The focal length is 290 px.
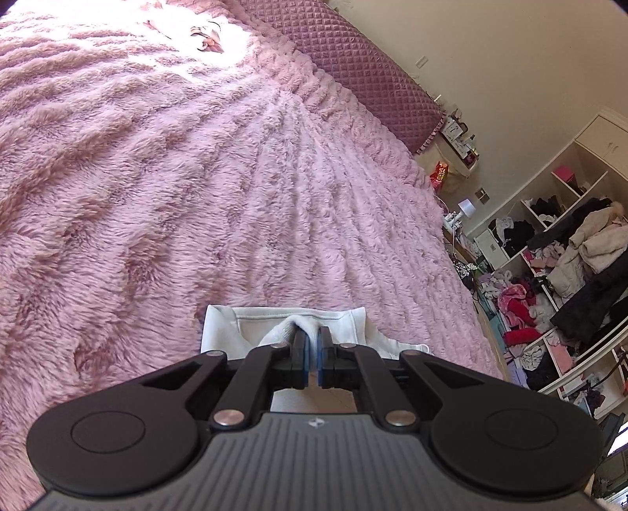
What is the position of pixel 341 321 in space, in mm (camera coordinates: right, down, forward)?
(32, 71, 346)

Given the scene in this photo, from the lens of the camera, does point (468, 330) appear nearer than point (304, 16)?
Yes

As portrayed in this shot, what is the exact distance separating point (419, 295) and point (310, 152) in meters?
0.47

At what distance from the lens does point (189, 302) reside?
0.22m

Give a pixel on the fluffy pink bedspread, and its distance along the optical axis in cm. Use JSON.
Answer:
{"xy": [196, 177], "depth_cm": 33.8}

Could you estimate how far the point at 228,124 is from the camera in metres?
0.50

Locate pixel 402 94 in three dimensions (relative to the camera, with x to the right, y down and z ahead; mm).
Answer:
(545, -1046, 1553)

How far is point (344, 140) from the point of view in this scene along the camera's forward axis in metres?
1.23

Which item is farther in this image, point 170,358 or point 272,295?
point 272,295

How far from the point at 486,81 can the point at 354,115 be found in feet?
4.23

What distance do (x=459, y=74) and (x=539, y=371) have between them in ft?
7.22

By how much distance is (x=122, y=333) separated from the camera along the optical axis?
168mm

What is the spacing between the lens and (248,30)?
1097 mm

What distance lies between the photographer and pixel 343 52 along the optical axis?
138.8 cm

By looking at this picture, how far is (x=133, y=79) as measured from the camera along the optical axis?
358mm

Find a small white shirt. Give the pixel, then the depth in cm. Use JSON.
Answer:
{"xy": [251, 326], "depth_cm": 25.6}

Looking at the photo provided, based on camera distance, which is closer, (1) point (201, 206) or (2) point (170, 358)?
(2) point (170, 358)

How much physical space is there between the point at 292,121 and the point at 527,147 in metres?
2.30

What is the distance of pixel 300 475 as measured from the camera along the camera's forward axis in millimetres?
43
